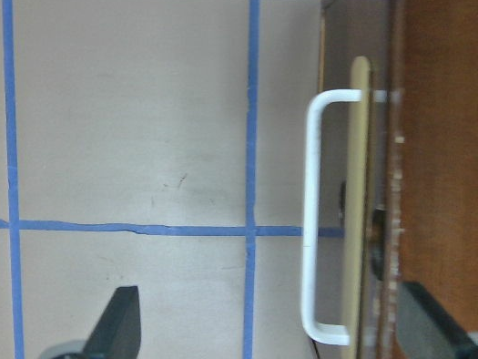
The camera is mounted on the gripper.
Operator: Measure the sideways offset of the white handle near (326,333) from the jaws. Report lengths in cm. Answer in a sentence.
Robot: Centering the tool tip on the white handle near (326,333) calls for a sideways translation of 5.0 centimeters right.
Operator: How much further along its pointing direction must the tool tip go to reach the level of the white handle near (326,333)? Report lengths in cm. Answer in a sentence.
Robot: Measured along the approach axis, the fingertips are short of the white handle near (326,333) by 11.7 centimeters.
